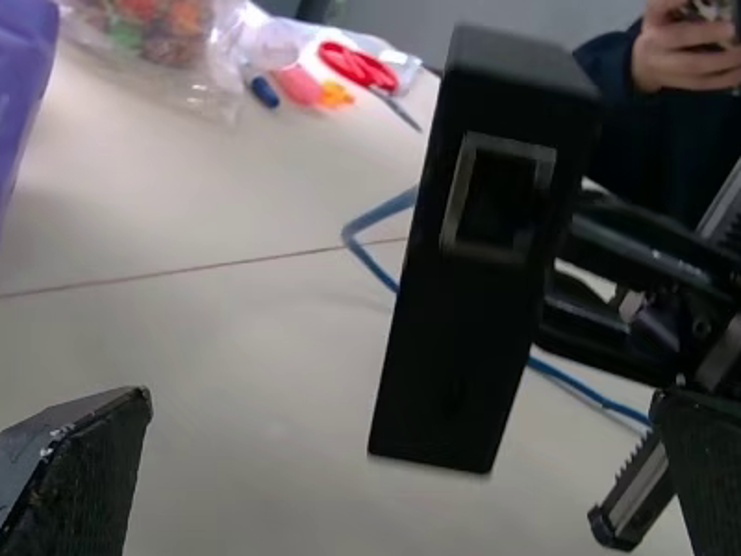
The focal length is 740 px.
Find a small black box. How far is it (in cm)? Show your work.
Location: (514, 130)
Opposite edges: (409, 237), (548, 268)
Span in pixels = sqrt((548 - 409)^2 + (268 - 237)^2) = 142 px
True span ≈ 2.2 cm
Depth = focal length * true span / span in pixels = 740 * 2.2 / 142 = 11.5 cm
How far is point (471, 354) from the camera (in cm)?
12.2
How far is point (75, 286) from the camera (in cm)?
26.7
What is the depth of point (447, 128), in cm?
10.5
